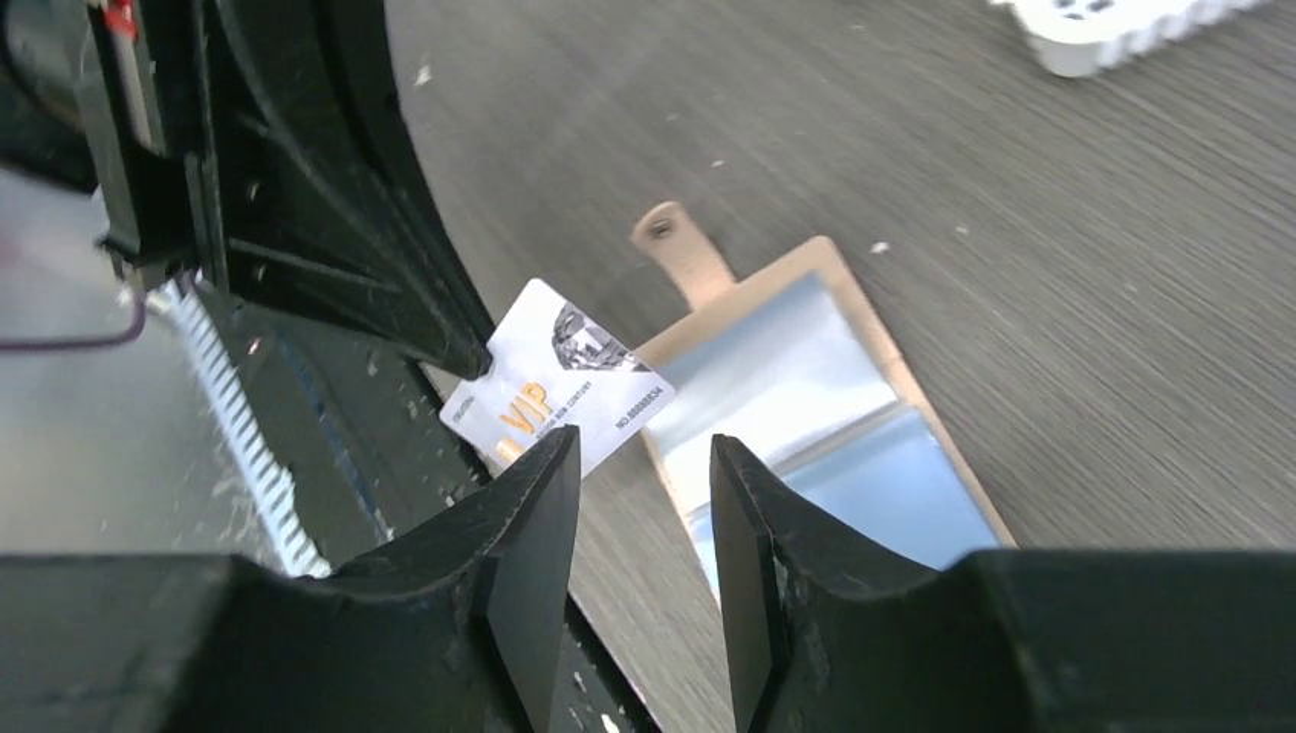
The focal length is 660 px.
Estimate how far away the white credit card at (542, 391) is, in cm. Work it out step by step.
Physical size ≈ 5.0 cm
Endpoints: (489, 349), (615, 448)
Apparent size = √((615 − 489)² + (448 − 349)²) = 160 px
Distance from the camera = focal length × physical size ÷ apparent size = 660 × 5.0 ÷ 160 = 20.6 cm
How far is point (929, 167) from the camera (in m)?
0.25
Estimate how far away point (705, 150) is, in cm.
29.0
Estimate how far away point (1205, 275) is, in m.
0.21
